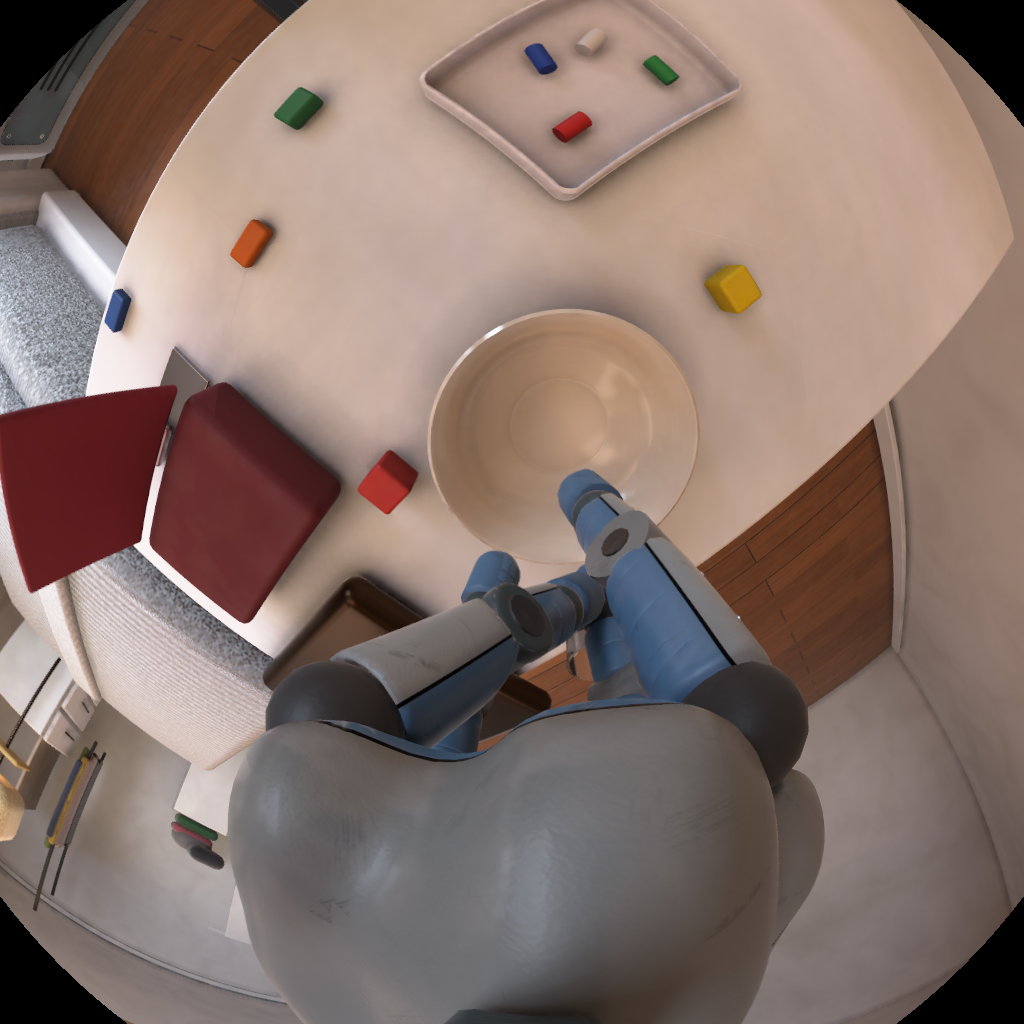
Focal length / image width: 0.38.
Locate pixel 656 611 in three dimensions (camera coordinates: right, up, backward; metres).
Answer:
(0.026, -0.018, -0.065)

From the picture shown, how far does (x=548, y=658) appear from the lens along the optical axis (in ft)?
1.215

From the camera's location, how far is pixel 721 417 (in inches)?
9.36

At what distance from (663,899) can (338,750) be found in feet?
0.121

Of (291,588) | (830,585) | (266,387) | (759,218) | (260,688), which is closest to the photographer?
(759,218)

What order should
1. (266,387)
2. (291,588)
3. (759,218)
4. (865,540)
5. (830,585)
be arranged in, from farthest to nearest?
(830,585), (865,540), (291,588), (266,387), (759,218)

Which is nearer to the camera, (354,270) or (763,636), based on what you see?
(354,270)

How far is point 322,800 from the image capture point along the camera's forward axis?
0.029 meters

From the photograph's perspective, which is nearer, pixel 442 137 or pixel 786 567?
pixel 442 137

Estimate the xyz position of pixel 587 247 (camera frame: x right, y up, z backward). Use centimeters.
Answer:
(4.4, 15.3, -18.4)

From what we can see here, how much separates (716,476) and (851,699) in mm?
3261

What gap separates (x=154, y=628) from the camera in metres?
0.518

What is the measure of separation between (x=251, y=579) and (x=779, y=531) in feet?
5.191

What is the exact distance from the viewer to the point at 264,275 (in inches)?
7.21

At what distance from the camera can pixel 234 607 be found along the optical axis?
0.272 metres

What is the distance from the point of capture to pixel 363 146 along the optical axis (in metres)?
0.144

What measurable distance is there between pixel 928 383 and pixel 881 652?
2.571 m

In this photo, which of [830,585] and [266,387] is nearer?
[266,387]

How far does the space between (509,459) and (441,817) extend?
0.226 meters

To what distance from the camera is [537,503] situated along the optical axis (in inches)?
10.10

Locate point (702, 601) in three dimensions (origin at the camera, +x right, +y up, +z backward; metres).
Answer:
(0.033, -0.016, -0.060)

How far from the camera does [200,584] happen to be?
25.9cm

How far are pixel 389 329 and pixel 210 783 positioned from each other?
3711 millimetres
